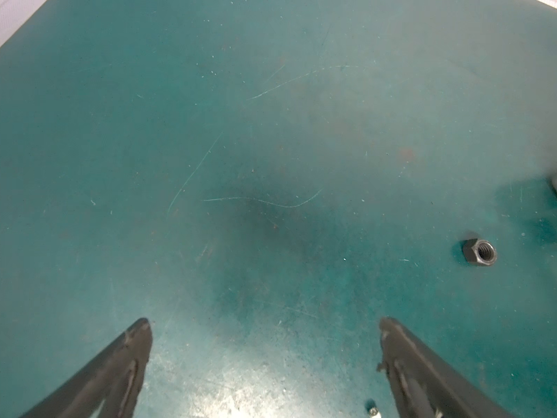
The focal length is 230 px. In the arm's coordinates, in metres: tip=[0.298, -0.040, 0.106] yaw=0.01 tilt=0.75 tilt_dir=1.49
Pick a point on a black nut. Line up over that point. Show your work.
Black nut: pixel (480, 254)
Going straight down, the gripper lands at: (253, 308)
Gap right in the picture ~ 0.202 m
Gap up in the picture ~ 0.038 m
Picture right, in the arm's axes = (cos(yaw), sin(yaw)) = (cos(0.01), sin(0.01)) = (1.000, 0.010)
Picture up, in the arm's axes = (-sin(yaw), cos(yaw)) = (-0.010, 1.000)
Move = gap right * picture right + gap up * picture up = 0.202 * (1.000, 0.010) + 0.038 * (-0.010, 1.000) = (0.202, 0.040) m
Goal = tip + move = (0.298, -0.040) + (0.202, 0.040) = (0.500, 0.000) m
Length of the move = sqrt(0.202**2 + 0.040**2) = 0.206 m
Lined up already (within 0.02 m)? 0.206 >= 0.02, so no
